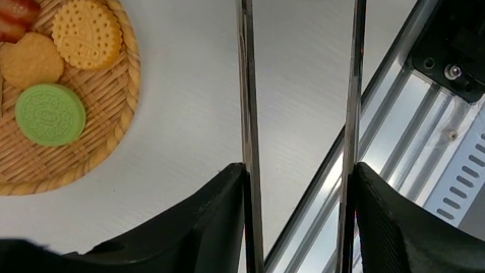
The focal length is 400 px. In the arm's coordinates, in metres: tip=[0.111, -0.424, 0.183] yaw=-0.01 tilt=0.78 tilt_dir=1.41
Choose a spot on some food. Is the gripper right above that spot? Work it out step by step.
Food: pixel (31, 62)
Where the gripper would land: (269, 124)
Error right in the image: about -0.166 m
Error up in the image: about 0.049 m
Image right, in the arm's axes = (cos(yaw), sin(yaw)) = (cos(-0.01), sin(-0.01)) = (1.000, -0.010)
Image up, in the arm's axes = (-sin(yaw), cos(yaw)) = (0.010, 1.000)
Move = error right * image right + error up * image up = -0.166 * (1.000, -0.010) + 0.049 * (0.010, 1.000) = (-0.166, 0.051) m
Target = tip + move = (0.111, -0.424) + (-0.166, 0.051) = (-0.055, -0.373) m
Distance to move = sqrt((-0.166)^2 + 0.051^2) = 0.174 m
Lined up (within 0.02 m)? 0.174 >= 0.02, so no
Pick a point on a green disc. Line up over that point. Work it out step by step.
Green disc: pixel (51, 115)
Where the gripper would land: (269, 124)
Error right in the image: about -0.152 m
Error up in the image: about 0.012 m
Image right, in the arm's axes = (cos(yaw), sin(yaw)) = (cos(-0.01), sin(-0.01)) = (1.000, -0.010)
Image up, in the arm's axes = (-sin(yaw), cos(yaw)) = (0.010, 1.000)
Move = error right * image right + error up * image up = -0.152 * (1.000, -0.010) + 0.012 * (0.010, 1.000) = (-0.152, 0.014) m
Target = tip + move = (0.111, -0.424) + (-0.152, 0.014) = (-0.041, -0.410) m
Distance to move = sqrt((-0.152)^2 + 0.014^2) = 0.153 m
Lined up to begin with (within 0.02 m)? 0.153 >= 0.02, so no
